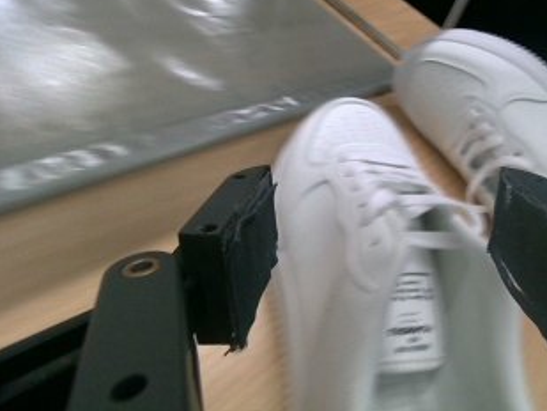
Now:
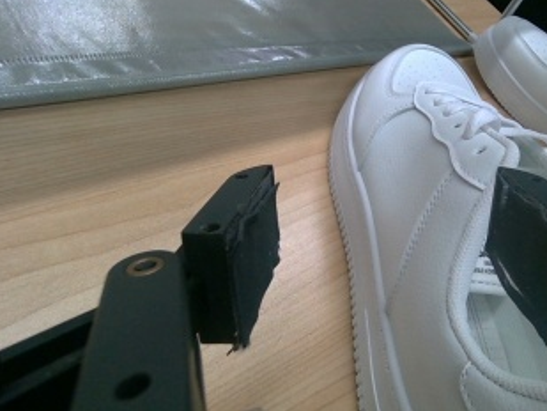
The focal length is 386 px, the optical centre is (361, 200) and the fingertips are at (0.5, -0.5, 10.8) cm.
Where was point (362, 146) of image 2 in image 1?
[285, 223]
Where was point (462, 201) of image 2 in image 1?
[358, 302]
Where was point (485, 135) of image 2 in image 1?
[382, 221]
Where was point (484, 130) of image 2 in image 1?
[383, 212]
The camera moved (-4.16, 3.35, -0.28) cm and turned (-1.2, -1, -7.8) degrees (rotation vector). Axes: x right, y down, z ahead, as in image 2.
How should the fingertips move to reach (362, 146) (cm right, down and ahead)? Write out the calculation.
Same point in image 1: (285, 223)
Lens distortion: small
Without the rotation = (285, 223) rotated by (1.2, 1, 7.8) degrees = (290, 205)
Shift in x = 290 - 362 = -72 px
Pixels from centre = 290 - 361 = -71 px
Depth = (focal length * move right - pixels from centre * move ahead) / shift = (386 * (-4.16) - (-71) * (-0.28)) / (-72) = (-1605.76 - 19.88) / (-72) = -1625.64 / (-72) = 22.6 cm
Right of the camera = (x - centre x) * depth / focal length = (362 - 361) * 22.6 / 386 = 0.1 cm
Down from the camera = (y - centre y) * depth / focal length = (146 - 200) * 22.6 / 386 = -3.2 cm
From the fingertips = (right, down, depth) - fingertips = (0.1, -3.2, 22.6) - (0.5, -0.5, 10.8) = (-0.4, -2.7, 11.8) cm
Is that point where the fingertips would close? no
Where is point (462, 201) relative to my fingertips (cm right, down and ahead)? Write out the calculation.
Same point in image 1: (358, 302)
Lens distortion: small
Without the rotation = (358, 302) rotated by (1.2, 1, 7.8) degrees = (352, 293)
Shift in x = 352 - 462 = -110 px
Pixels from centre = 352 - 361 = -9 px
Depth = (focal length * move right - pixels from centre * move ahead) / shift = (386 * (-4.16) - (-9) * (-0.28)) / (-110) = (-1605.76 - 2.52) / (-110) = -1608.28 / (-110) = 14.6 cm
Right of the camera = (x - centre x) * depth / focal length = (462 - 361) * 14.6 / 386 = 3.8 cm
Down from the camera = (y - centre y) * depth / focal length = (201 - 200) * 14.6 / 386 = 0.0 cm
From the fingertips = (right, down, depth) - fingertips = (3.8, 0.0, 14.6) - (0.5, -0.5, 10.8) = (3.3, 0.5, 3.8) cm
Is that point where the fingertips would close? no
